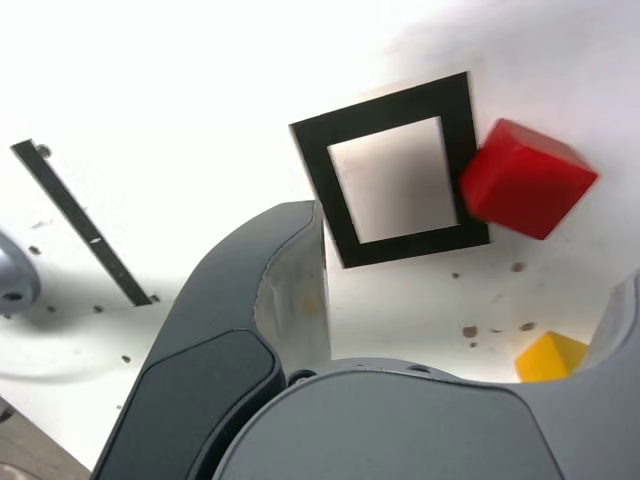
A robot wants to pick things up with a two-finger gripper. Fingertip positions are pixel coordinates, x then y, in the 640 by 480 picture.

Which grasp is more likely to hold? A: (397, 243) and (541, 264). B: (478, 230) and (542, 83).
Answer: B

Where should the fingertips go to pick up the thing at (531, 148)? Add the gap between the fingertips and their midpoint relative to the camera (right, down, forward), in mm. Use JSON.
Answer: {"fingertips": [[441, 145], [588, 195]], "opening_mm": 84, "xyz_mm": [105, -37, 206]}

